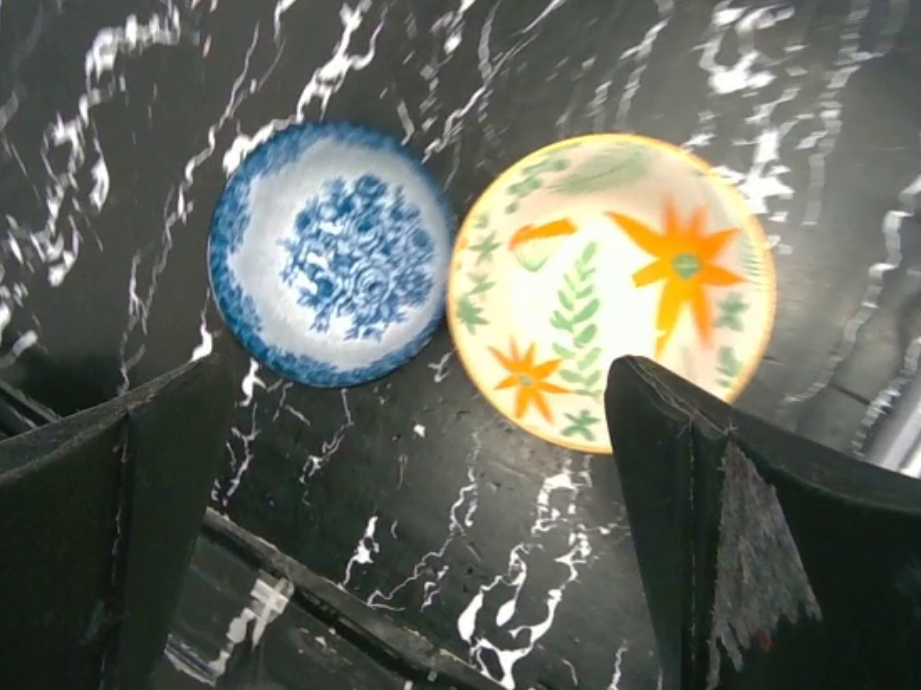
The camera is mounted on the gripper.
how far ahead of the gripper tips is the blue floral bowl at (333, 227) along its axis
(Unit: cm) 15.7 cm
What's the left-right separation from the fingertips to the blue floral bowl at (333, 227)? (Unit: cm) Left 5.1 cm
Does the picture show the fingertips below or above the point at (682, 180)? Below
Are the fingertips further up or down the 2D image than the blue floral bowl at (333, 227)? Down
